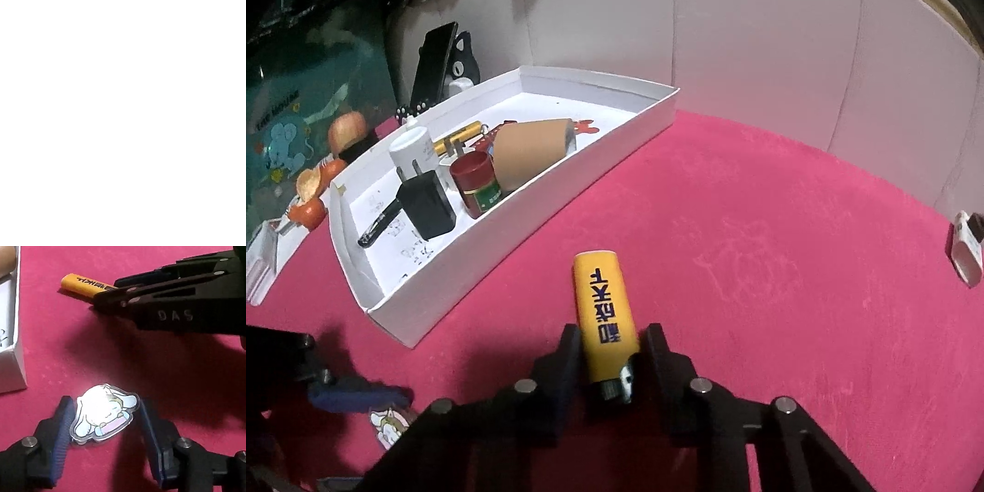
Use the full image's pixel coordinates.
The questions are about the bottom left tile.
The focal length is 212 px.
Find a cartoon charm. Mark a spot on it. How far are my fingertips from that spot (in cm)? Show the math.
Where the fingertips would meet: pixel (105, 409), depth ≈ 13.1 cm
Cartoon charm: pixel (104, 413), depth ≈ 11.2 cm
Ahead = object depth − fingertip depth = 11.2 − 13.1 = -1.9 cm
Right of the fingertips ≈ 0.0 cm
Down from the fingertips ≈ -0.3 cm
Total distance = √(ahead² + right² + down²) = √((-1.9)² + 0.0² + (-0.3)²) = 1.9 cm
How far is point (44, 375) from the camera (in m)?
0.139
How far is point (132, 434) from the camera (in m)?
0.120
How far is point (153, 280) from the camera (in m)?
0.171
